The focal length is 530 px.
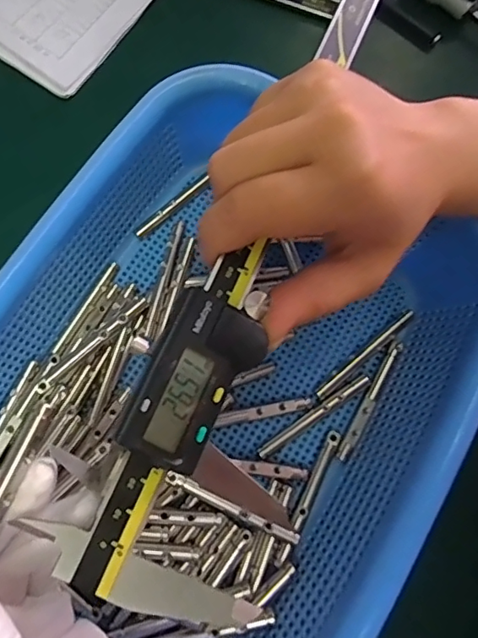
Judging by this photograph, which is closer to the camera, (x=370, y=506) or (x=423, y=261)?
(x=370, y=506)

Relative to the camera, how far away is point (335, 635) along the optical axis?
0.793 ft

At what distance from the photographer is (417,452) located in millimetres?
258

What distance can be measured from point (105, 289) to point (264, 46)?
0.737 feet

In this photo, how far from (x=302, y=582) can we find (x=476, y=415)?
0.374 ft

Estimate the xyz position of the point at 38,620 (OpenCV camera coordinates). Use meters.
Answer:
(-0.071, 0.104, 0.195)

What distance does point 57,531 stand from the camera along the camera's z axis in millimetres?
171

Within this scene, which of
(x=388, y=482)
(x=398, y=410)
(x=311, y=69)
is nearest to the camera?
(x=311, y=69)

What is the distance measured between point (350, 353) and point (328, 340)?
14 mm

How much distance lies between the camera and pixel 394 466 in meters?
0.27

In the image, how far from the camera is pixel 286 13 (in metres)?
0.35

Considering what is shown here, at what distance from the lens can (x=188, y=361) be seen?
0.19 m

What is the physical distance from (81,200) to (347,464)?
19.6cm

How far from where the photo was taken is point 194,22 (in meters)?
0.38

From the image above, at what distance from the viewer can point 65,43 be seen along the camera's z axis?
1.078 ft

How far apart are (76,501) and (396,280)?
0.22 meters

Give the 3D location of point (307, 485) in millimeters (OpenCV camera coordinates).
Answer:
(35, 86, 298)

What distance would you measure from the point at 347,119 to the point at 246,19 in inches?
9.70

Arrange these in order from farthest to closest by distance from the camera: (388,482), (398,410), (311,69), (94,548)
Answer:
1. (398,410)
2. (388,482)
3. (311,69)
4. (94,548)

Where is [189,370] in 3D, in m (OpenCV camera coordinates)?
(-0.017, 0.017, 0.187)

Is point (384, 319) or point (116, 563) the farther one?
point (384, 319)

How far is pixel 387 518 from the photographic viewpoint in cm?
25.3
